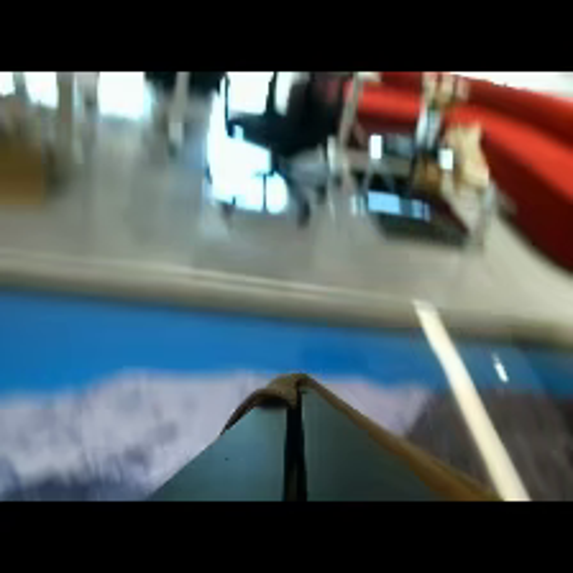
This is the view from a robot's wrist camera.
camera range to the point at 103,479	738 mm.
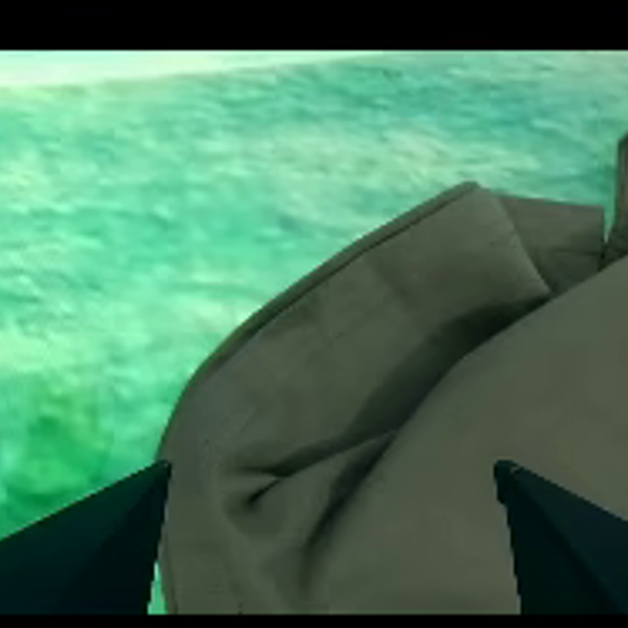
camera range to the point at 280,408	290 mm.
